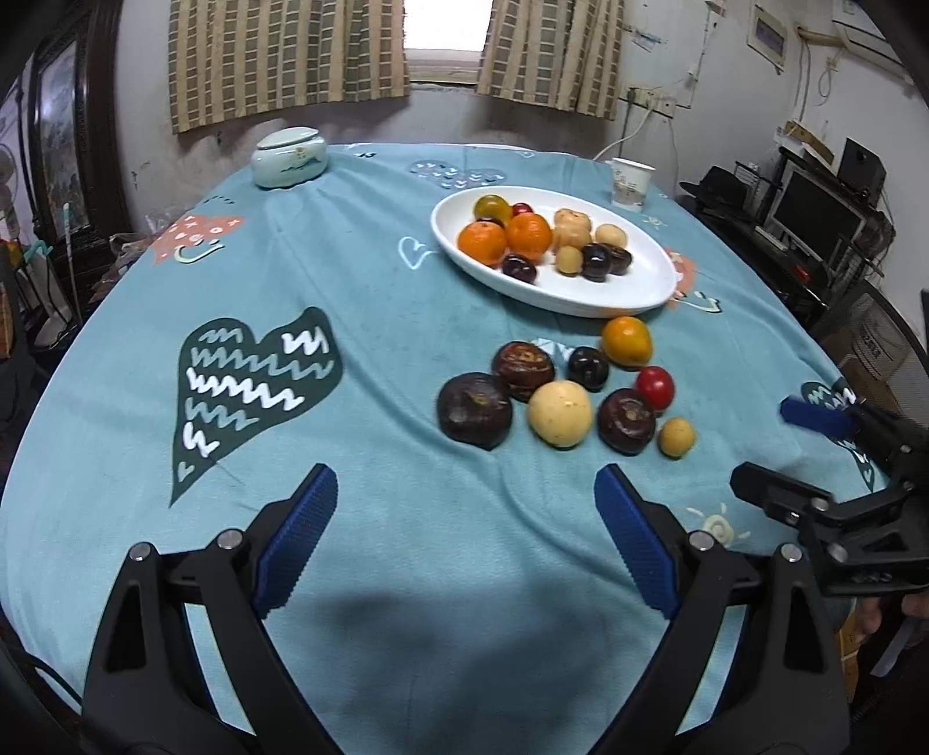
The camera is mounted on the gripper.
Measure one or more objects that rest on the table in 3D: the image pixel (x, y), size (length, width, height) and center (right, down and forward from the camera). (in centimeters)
round yellow fruit: [560, 413], [3.5, 2.9, 2.8], [5.4, 2.3, 19.7] cm
round yellow fruit: [677, 437], [2.4, 1.8, 2.0], [13.4, 4.1, 19.7] cm

